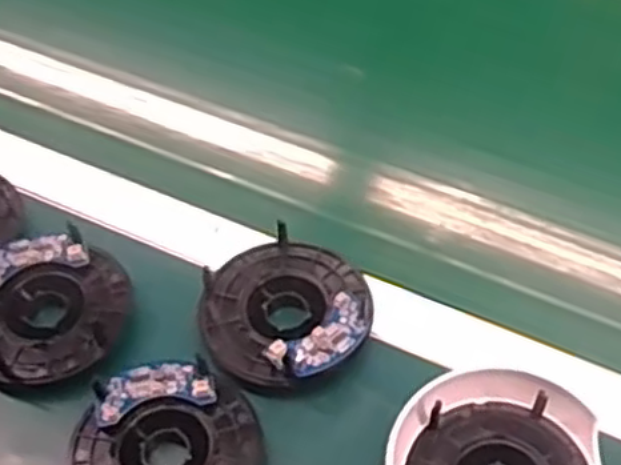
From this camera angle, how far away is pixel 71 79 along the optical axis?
2.280 ft

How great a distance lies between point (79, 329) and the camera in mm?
515

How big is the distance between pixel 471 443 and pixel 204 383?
15.1 cm

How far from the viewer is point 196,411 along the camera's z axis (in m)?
0.48

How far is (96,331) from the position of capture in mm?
505

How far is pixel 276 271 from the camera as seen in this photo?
0.54m

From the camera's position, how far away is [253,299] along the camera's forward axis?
0.53 metres

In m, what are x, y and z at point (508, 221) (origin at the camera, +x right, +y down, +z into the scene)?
(0.132, -0.006, 0.580)

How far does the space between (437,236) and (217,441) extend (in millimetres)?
206

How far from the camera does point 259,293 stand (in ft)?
1.74

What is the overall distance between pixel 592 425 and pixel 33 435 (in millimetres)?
315

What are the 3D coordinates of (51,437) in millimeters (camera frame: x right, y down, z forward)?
(-150, 120, 498)

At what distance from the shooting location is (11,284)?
1.758ft

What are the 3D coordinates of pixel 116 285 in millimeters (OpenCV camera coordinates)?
(-119, 34, 536)

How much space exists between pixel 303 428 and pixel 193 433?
6.2 cm

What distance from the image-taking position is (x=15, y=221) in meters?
0.57

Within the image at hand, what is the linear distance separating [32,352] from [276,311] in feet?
0.48
